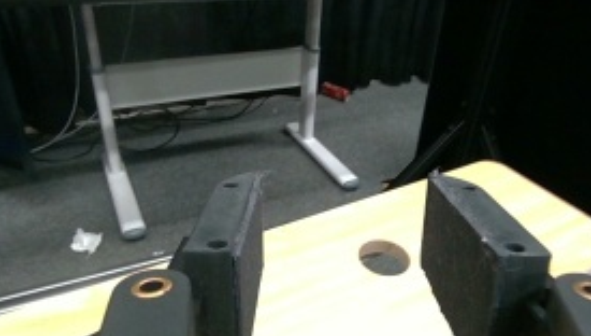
Given the spot at pixel (570, 197) and the spot at pixel (344, 89), the farther one from the lens is the spot at pixel (344, 89).
From the viewpoint of this photo, the spot at pixel (553, 104) is one hundred thirty-three centimetres away.
Of the two, the spot at pixel (284, 126) and the spot at pixel (61, 238), the farther is the spot at pixel (284, 126).
Of the spot at pixel (291, 287) and the spot at pixel (463, 95), the camera is closer to the spot at pixel (291, 287).
The distance separating the spot at pixel (61, 238) and the spot at pixel (291, 287) is roughly one hundred sixteen centimetres.
